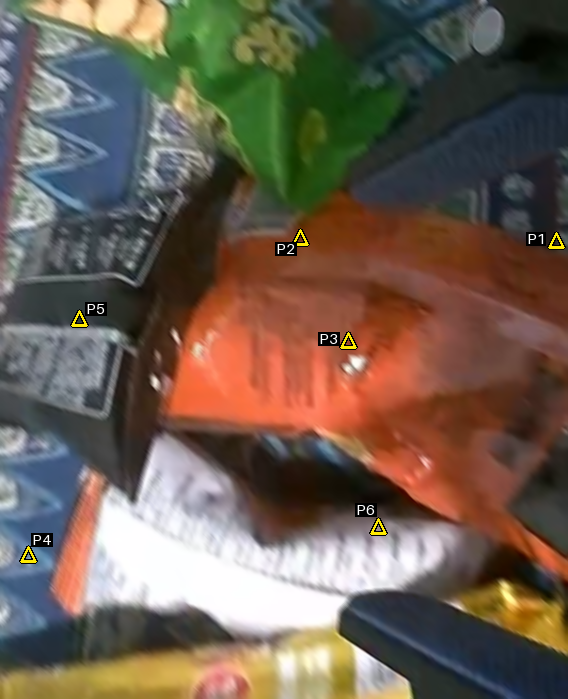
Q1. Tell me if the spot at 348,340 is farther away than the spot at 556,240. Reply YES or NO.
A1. NO.

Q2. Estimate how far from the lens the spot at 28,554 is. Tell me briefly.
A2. Its depth is about 9.5 in.

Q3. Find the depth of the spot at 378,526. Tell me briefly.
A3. 7.5 in, roughly.

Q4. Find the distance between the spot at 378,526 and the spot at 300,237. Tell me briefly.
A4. Somewhere around 3.4 in.

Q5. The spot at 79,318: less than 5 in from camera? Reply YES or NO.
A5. NO.

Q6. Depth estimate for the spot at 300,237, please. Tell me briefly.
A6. Its depth is about 7.0 in.

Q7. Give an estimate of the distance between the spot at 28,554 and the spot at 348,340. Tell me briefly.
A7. approx 6.4 in

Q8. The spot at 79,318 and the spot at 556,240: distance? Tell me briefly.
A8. ~6.4 in

